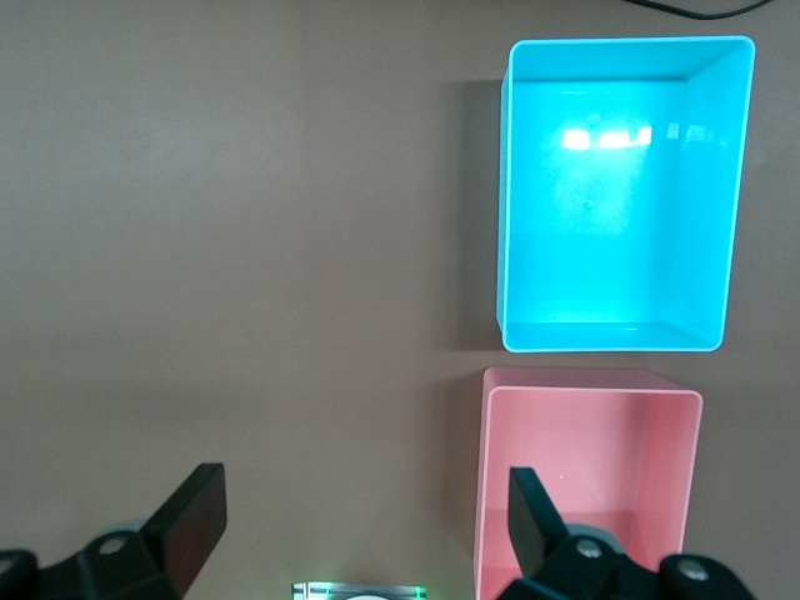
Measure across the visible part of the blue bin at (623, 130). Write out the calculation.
Actual size ~ 32.4 cm
Edges: (622, 349), (628, 39)
Size in the image = sqrt((628 - 622)**2 + (349 - 39)**2) = 310 px
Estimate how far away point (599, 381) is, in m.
0.58
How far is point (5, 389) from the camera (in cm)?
66.2
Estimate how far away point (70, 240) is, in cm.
62.2
